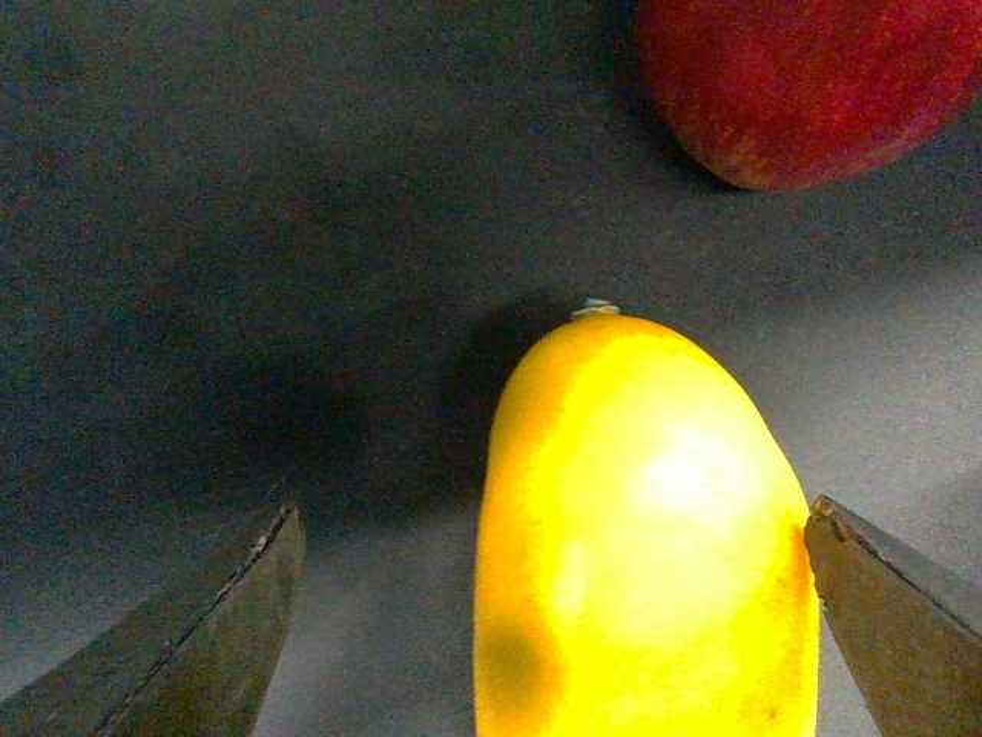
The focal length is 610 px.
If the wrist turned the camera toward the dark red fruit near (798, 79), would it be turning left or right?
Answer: Right
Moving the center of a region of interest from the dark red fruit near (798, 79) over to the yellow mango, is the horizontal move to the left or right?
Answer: Left
